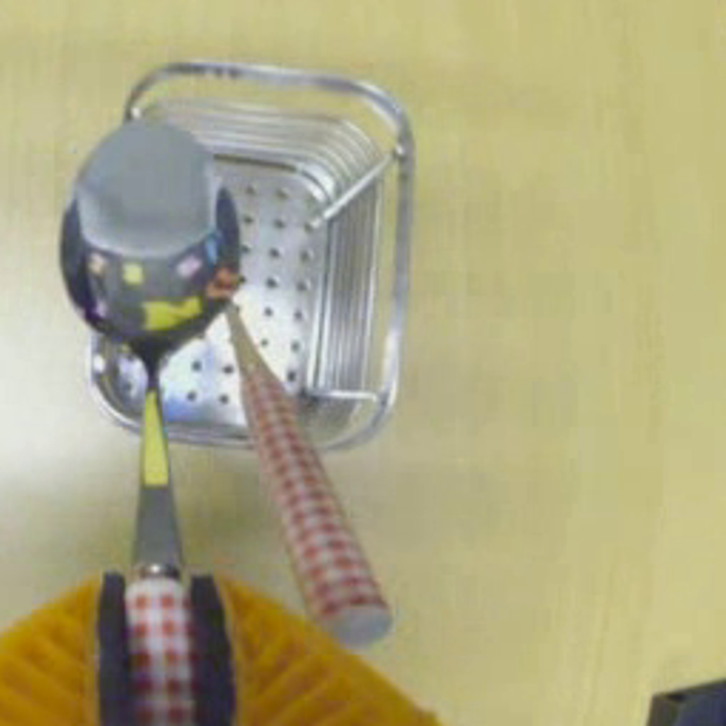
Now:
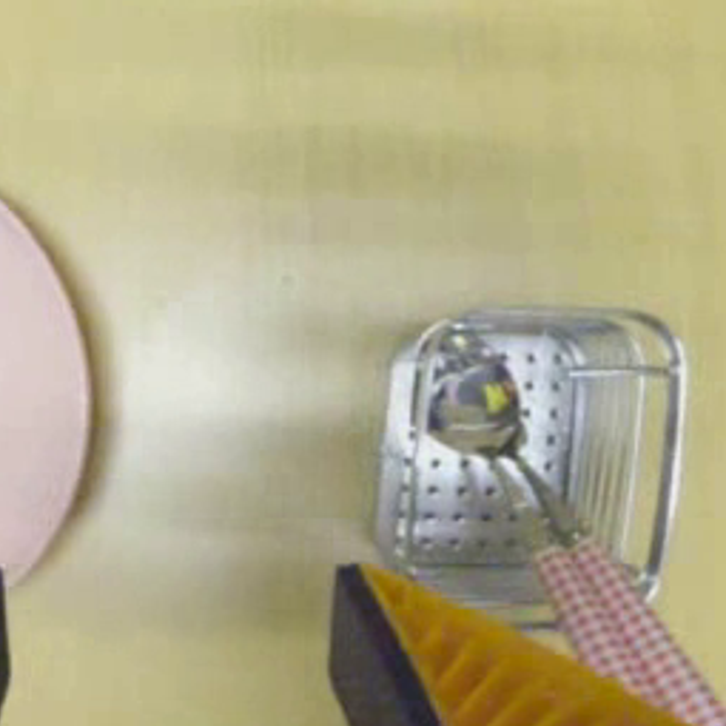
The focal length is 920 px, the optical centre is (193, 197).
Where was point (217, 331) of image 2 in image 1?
out of view
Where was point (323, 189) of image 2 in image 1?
[74, 21]
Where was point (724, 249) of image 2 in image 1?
[500, 109]
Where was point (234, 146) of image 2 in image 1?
out of view
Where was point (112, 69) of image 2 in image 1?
out of view
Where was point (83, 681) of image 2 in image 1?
out of view
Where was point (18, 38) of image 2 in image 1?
out of view
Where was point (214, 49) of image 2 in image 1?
out of view
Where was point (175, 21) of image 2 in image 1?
out of view
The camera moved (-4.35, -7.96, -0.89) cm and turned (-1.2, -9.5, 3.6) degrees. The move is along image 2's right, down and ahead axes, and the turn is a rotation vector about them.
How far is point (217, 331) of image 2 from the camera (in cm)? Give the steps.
In image 1: out of view, so can't triangulate
Depth ≈ 34.5 cm
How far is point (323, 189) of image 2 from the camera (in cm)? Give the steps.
In image 1: (74, 21)
Lens distortion: too large to triangulate
Depth ≈ 35.4 cm
